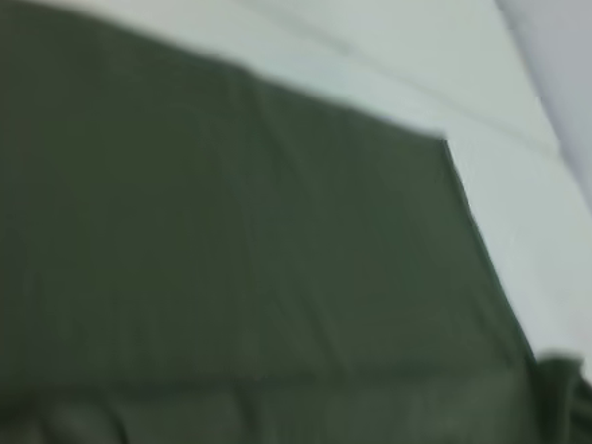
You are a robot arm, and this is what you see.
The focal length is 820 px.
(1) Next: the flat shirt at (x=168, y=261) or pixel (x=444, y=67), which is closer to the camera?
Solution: The closer one is the flat shirt at (x=168, y=261).
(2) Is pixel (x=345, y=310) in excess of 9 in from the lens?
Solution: Yes.
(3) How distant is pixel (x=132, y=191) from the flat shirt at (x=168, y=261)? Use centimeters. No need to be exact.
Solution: That's roughly 4 cm.
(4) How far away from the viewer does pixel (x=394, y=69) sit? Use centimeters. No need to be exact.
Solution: Around 70 cm.
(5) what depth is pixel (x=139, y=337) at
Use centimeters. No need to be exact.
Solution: About 33 cm from the camera.
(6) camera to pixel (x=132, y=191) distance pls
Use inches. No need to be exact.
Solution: 15 in.
